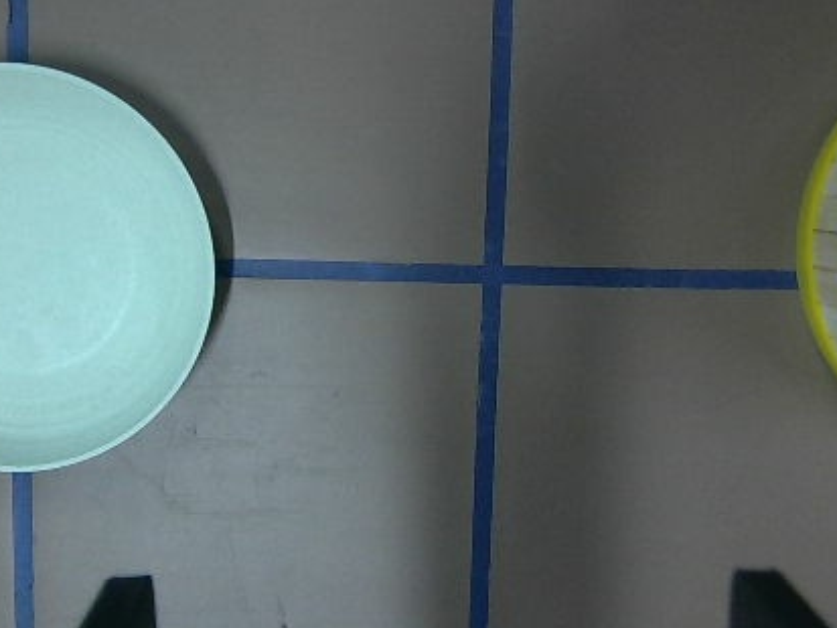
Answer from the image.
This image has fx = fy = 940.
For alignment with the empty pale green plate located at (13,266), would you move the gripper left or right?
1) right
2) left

2

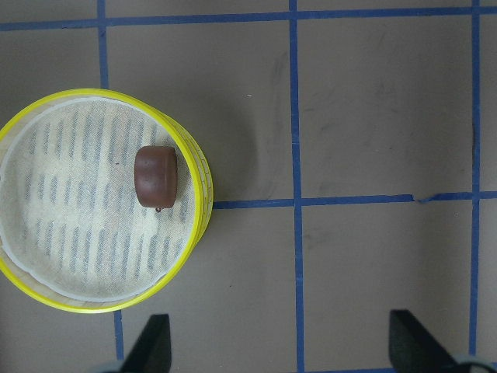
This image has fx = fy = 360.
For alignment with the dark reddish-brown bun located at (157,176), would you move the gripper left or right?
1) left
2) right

1

